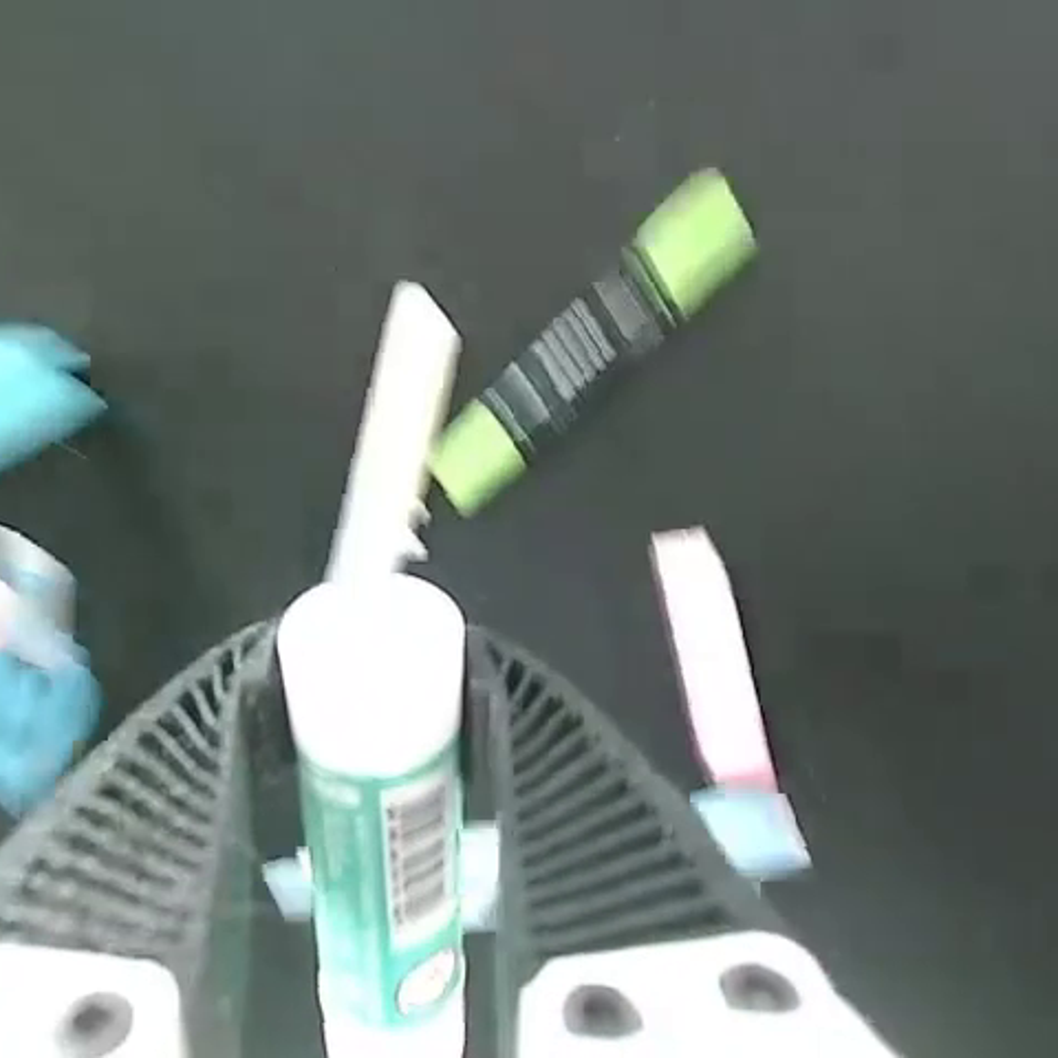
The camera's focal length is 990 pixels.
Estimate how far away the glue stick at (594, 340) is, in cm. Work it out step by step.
True size ≈ 13.1 cm
Opposite edges: (446, 490), (734, 201)
Size in the image = sqrt((734 - 446)^2 + (490 - 201)^2) = 408 px
Depth = focal length * true size / size in the image = 990 * 13.1 / 408 = 31.8 cm
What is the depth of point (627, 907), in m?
0.09
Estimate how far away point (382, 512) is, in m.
0.30
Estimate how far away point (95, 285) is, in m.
0.33
